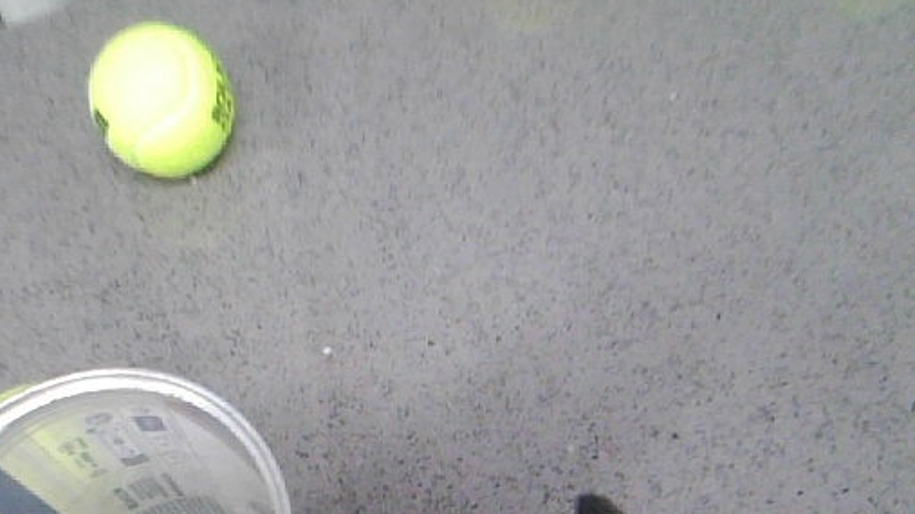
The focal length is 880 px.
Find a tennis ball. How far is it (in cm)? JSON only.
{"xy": [161, 94], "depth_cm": 40.8}
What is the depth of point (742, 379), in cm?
40.0
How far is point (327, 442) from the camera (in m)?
0.397
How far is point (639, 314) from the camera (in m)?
0.416
